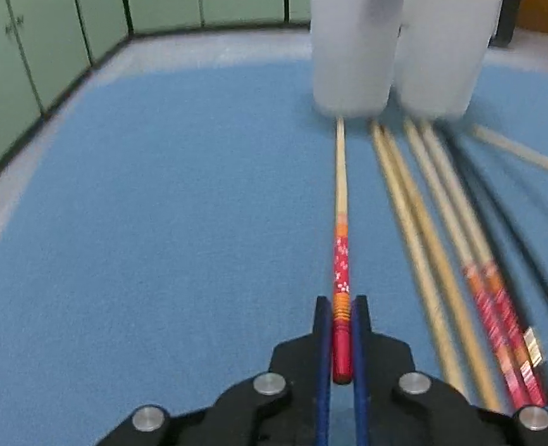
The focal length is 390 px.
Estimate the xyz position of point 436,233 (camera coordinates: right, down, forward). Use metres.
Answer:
(0.097, 0.007, 0.220)

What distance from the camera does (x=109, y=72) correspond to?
5.776ft

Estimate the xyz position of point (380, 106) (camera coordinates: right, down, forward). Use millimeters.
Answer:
(90, -101, 317)

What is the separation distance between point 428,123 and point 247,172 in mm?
156

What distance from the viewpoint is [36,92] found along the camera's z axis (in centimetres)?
136.2

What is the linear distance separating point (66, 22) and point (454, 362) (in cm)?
193.7

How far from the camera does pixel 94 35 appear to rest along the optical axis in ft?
5.567

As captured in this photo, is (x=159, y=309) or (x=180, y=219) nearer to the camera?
(x=159, y=309)

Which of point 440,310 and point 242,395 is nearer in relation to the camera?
point 242,395

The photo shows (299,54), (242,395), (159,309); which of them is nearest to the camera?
(242,395)

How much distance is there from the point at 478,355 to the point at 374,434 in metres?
0.122

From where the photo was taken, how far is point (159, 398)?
0.553ft

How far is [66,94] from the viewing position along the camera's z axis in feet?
5.165

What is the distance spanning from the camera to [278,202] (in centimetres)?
25.1

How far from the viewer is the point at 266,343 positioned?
0.605 ft

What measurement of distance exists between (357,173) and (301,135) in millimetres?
61

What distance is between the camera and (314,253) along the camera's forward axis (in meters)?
0.220

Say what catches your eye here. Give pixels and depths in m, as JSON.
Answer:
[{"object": "blue worktop", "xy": [117, 275], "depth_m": 0.222}]
